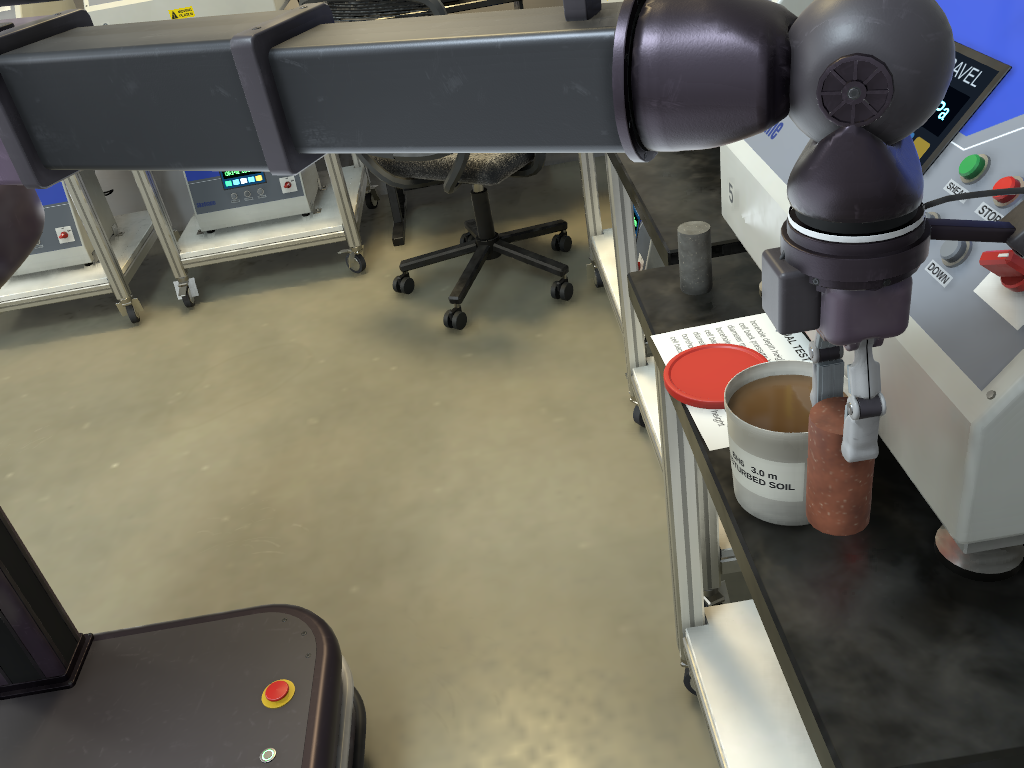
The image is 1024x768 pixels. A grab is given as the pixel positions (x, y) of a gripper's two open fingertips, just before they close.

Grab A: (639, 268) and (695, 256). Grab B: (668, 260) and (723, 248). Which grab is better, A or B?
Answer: B

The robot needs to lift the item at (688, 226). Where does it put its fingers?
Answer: [[669, 254], [720, 251]]

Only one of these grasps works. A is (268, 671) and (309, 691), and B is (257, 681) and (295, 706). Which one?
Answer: B

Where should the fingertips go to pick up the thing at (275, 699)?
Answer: [[257, 702], [296, 681]]

